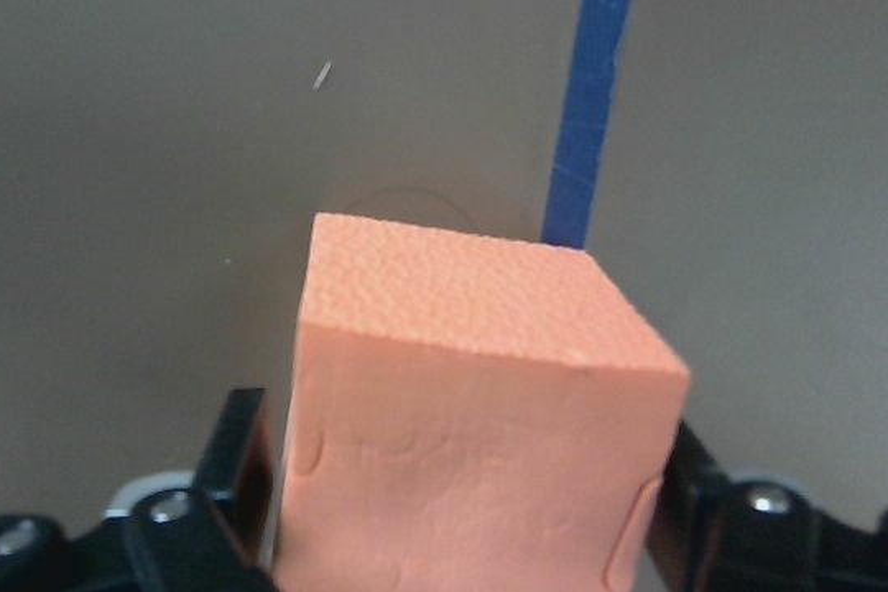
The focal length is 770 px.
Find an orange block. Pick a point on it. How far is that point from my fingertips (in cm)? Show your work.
Where the fingertips would meet: at (443, 420), depth ~ 15.9 cm
Orange block: at (485, 402), depth ~ 11.2 cm
Forward = object depth - fingertip depth = 11.2 - 15.9 = -4.7 cm
Right of the fingertips ~ 0.3 cm
Down from the fingertips ~ -1.4 cm
Distance = sqrt(forward**2 + right**2 + down**2) = sqrt((-4.7)**2 + 0.3**2 + (-1.4)**2) = 4.9 cm
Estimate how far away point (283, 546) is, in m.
0.12
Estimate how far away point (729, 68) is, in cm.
15.9
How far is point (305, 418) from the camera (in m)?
0.11
